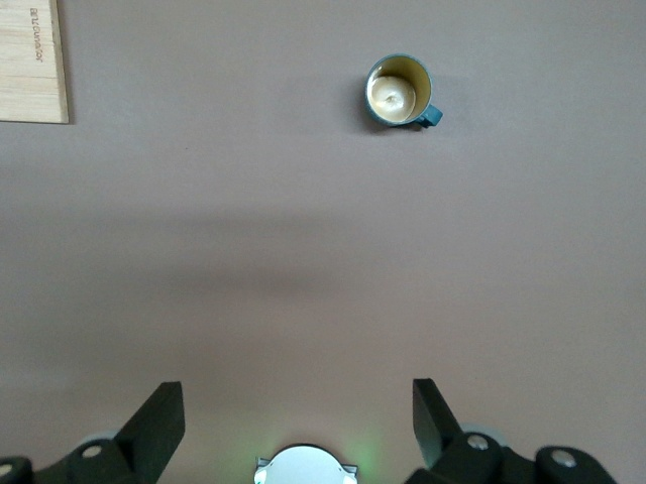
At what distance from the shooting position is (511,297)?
2.031ft

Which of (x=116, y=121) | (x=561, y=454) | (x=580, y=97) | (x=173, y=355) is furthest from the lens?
(x=173, y=355)

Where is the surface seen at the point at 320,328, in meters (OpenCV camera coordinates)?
(-0.008, 0.141, 0.650)

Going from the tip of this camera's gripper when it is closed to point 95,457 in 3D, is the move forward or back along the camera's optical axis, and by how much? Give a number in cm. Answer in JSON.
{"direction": "back", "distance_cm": 6.3}

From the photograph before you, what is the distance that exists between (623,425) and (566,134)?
499 millimetres

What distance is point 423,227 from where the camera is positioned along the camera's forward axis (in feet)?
1.98

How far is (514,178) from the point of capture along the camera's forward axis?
1.901ft

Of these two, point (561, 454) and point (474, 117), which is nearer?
point (561, 454)

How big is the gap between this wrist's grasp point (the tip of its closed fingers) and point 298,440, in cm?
61.2

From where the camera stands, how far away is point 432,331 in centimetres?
63.9

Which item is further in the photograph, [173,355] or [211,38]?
[173,355]

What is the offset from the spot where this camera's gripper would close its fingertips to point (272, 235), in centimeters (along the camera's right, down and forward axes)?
(-7.4, -7.3, 45.7)

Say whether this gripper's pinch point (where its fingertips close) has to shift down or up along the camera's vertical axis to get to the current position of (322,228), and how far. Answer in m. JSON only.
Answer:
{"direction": "up", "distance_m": 0.084}

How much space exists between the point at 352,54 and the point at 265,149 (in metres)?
0.19

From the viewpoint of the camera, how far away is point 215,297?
2.132 ft

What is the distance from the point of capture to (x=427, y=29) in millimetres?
543

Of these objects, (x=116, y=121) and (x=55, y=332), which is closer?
(x=116, y=121)

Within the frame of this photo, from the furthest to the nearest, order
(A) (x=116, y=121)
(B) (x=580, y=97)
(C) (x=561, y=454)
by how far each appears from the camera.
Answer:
1. (A) (x=116, y=121)
2. (B) (x=580, y=97)
3. (C) (x=561, y=454)

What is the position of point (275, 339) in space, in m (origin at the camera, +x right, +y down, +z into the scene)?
(-0.085, 0.162, 0.659)

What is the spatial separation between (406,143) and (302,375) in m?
0.42

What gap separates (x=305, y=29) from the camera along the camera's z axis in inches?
21.80

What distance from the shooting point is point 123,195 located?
24.50 inches

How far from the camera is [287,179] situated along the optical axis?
60.1 cm

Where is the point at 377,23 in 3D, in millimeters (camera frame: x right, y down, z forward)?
(72, -310, 546)

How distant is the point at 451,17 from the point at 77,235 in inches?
26.28

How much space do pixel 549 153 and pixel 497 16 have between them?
0.21 m

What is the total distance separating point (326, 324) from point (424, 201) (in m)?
0.25
